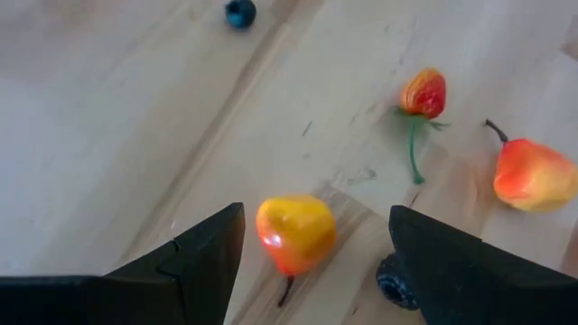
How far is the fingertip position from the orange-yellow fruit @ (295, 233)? ~12 millimeters
